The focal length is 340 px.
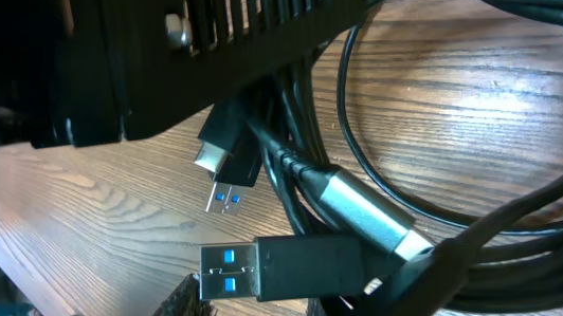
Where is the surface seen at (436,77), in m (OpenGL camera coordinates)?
(0.080, 0.042, -0.183)

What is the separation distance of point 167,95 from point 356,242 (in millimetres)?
55

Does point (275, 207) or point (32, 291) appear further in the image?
point (32, 291)

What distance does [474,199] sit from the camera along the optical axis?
17.6 cm

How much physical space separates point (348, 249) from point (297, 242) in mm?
12

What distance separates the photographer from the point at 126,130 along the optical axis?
62 mm

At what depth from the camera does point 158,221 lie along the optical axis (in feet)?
1.10

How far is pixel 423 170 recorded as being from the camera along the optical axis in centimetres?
18.9

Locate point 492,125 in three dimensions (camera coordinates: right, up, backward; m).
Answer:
(0.101, 0.016, -0.170)

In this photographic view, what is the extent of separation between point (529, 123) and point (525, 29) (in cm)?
4.2

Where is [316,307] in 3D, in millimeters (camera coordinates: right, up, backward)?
(9, -37, -83)

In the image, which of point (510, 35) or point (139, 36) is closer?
point (139, 36)

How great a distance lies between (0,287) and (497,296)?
393.9 cm

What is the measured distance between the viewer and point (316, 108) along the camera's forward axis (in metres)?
0.22

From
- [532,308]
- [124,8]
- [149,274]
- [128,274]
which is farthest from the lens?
[128,274]

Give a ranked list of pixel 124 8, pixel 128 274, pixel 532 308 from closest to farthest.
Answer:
1. pixel 124 8
2. pixel 532 308
3. pixel 128 274

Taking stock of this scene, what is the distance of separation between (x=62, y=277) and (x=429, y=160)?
0.53 meters

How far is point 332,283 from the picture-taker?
8.1 centimetres

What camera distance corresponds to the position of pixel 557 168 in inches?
6.19

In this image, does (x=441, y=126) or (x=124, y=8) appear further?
(x=441, y=126)

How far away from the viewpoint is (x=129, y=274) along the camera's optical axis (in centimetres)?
37.1

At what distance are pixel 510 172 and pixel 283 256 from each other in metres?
0.14

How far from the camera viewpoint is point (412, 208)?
19.2 centimetres
